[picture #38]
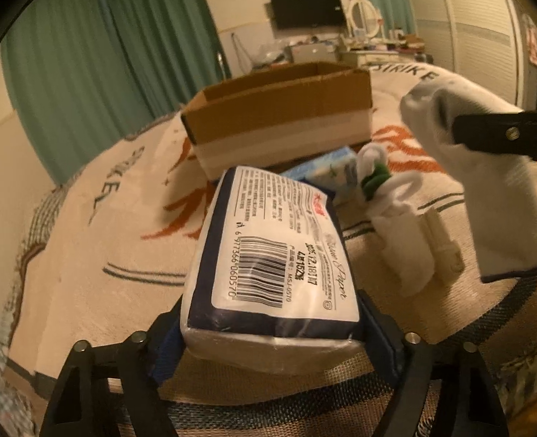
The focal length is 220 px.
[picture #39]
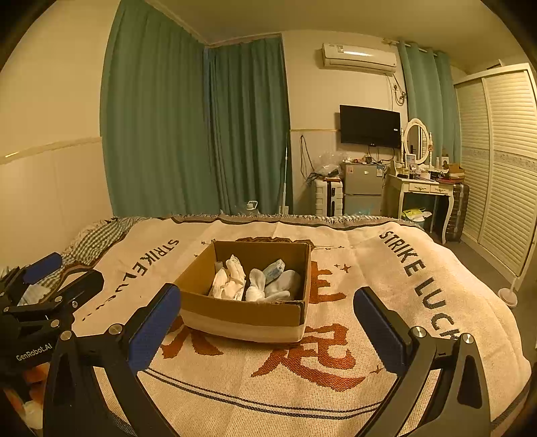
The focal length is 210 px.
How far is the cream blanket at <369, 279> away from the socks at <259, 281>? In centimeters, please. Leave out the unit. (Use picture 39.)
23.9

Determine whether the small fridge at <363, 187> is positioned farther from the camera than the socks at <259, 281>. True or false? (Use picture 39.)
true

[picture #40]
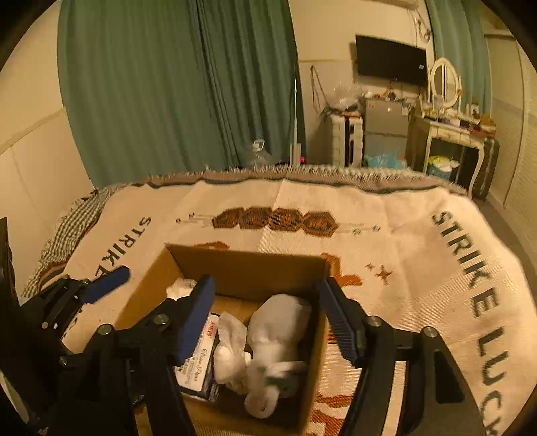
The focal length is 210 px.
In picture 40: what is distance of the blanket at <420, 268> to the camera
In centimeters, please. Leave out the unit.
24.9

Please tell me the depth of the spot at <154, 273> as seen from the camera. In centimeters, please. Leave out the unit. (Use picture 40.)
23.5

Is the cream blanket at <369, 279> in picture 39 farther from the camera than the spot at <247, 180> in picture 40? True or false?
false

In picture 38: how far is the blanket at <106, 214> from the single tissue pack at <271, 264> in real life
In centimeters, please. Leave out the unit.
32.7

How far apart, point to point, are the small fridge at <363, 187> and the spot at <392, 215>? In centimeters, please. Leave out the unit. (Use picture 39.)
49.3

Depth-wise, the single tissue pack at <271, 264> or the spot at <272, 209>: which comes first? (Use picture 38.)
single tissue pack at <271, 264>

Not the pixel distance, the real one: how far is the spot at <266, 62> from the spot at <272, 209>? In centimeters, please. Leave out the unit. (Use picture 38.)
196.1

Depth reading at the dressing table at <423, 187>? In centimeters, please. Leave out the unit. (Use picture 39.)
160.2

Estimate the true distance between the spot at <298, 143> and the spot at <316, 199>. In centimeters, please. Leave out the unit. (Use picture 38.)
11.9

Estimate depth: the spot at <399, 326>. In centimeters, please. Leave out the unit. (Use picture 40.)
20.7

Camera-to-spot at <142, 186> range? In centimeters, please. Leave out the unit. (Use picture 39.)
120.9

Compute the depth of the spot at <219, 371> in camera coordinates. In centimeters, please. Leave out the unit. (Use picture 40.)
16.9

